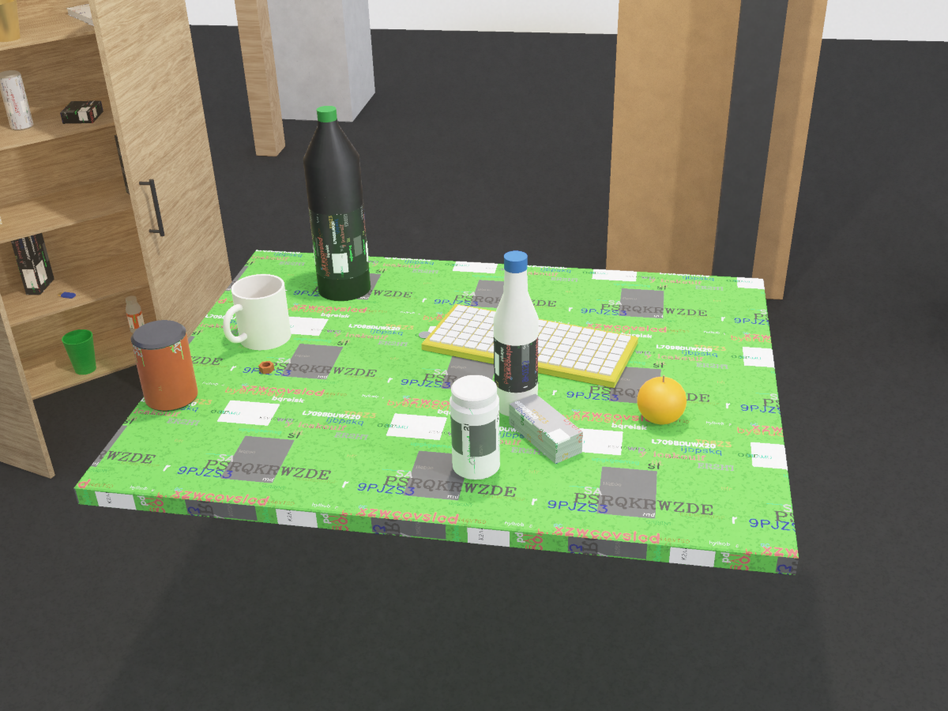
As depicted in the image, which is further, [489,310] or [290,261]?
[290,261]

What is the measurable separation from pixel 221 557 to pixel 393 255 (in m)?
1.44

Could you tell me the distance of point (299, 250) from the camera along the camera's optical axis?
3.49m

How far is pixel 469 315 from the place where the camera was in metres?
1.65

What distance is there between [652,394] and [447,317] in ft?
1.31

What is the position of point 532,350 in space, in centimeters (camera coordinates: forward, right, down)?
(139.5, 7.7, -0.7)

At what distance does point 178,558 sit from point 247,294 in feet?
2.82

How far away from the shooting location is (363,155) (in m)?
4.20

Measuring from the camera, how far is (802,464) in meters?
2.47

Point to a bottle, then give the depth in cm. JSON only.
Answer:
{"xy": [515, 336], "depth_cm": 137.4}

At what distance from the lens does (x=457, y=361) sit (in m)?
1.57

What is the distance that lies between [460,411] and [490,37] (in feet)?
15.31

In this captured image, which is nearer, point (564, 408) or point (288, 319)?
point (564, 408)

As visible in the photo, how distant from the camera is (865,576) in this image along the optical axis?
2.15 meters

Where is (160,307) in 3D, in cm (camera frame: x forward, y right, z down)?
(254.8, -75.9, -11.6)

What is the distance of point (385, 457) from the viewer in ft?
4.51

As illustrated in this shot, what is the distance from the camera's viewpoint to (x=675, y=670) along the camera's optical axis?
1959mm

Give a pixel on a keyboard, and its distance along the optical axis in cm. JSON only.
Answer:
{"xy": [555, 346], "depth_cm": 156.3}

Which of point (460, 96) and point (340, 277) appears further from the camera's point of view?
point (460, 96)
